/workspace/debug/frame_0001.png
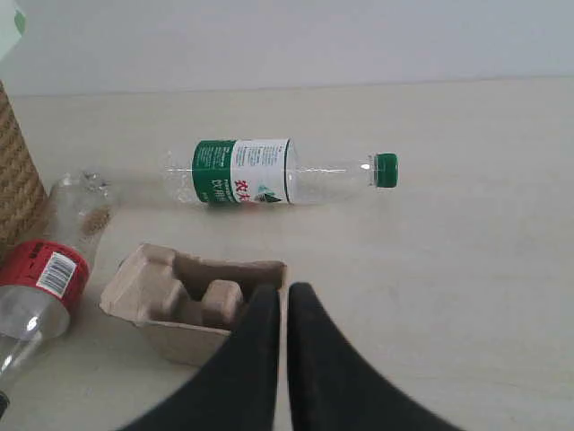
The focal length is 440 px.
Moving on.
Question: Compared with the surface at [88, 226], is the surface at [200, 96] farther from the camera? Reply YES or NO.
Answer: YES

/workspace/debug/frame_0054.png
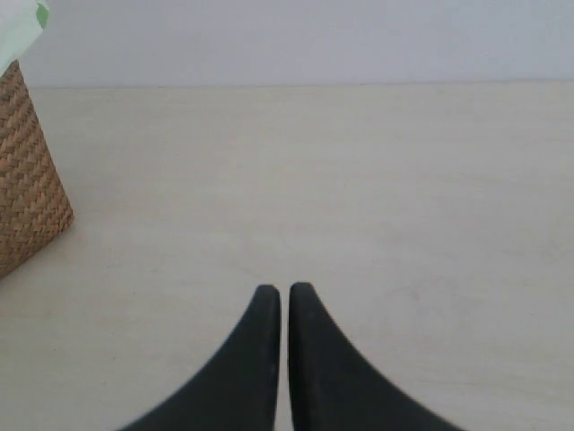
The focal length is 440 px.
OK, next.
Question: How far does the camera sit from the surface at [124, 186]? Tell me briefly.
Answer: Estimated at 0.499 metres.

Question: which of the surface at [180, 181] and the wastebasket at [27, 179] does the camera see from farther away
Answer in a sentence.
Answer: The surface at [180, 181] is more distant.

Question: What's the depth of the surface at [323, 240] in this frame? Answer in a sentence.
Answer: It's roughly 0.396 metres from the lens.

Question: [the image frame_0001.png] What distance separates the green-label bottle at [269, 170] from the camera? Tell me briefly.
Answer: 0.409 metres or so.

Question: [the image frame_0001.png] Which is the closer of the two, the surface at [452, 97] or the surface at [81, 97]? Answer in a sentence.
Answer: It looks like the surface at [452, 97] is nearer.

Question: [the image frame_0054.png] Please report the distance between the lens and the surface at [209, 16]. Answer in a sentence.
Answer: The camera is 0.644 metres from the surface at [209, 16].

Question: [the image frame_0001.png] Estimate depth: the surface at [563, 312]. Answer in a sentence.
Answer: It's roughly 0.312 metres from the lens.

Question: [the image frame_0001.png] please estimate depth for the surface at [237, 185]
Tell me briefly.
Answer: Maybe 0.419 metres.

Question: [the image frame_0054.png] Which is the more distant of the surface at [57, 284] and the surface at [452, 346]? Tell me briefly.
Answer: the surface at [57, 284]

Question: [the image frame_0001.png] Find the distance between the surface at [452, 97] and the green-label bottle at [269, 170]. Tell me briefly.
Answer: Looks like 0.317 metres.

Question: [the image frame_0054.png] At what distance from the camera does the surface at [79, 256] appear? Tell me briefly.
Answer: 0.411 metres from the camera.

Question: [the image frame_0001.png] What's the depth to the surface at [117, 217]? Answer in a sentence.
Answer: It's roughly 0.456 metres from the lens.

